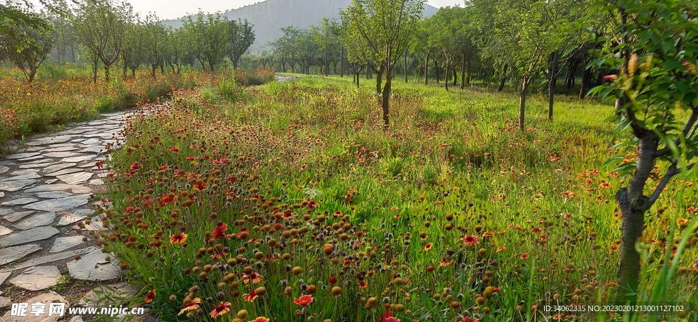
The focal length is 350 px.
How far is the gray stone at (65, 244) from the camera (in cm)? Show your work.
Opposite edges: (49, 250), (84, 242)
Actual size ≈ 32.5 cm
Size in the image = √((84 − 49)² + (250 − 242)²) = 36 px
Distance = focal length × actual size / size in the image = 350 × 32.5 / 36 = 316.0 cm
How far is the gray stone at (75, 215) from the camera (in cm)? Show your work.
Opposite edges: (57, 225), (93, 210)
Actual size ≈ 41.1 cm
Size in the image = √((93 − 57)² + (225 − 210)²) = 39 px
Distance = focal length × actual size / size in the image = 350 × 41.1 / 39 = 368.8 cm
